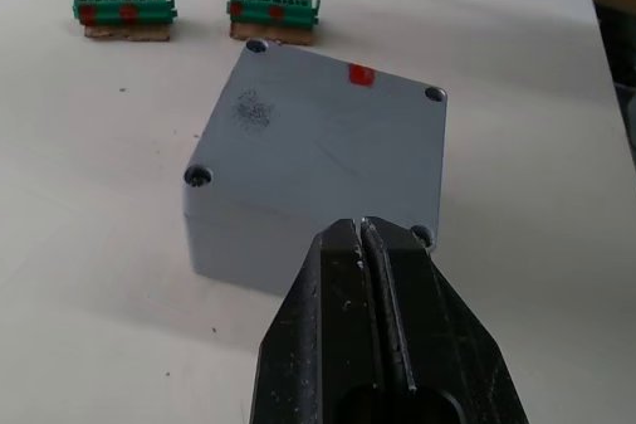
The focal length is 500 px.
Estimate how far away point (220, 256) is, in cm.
17.0
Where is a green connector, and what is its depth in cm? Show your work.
Pixel: (127, 8)
Opposite edges: (73, 11), (173, 6)
Apparent span = √((173 - 73)² + (11 - 6)²) = 100 px
True span ≈ 4.8 cm
Distance = focal length · true span / apparent span = 500 · 4.8 / 100 = 24.0 cm
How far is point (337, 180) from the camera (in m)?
0.149
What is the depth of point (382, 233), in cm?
8.4
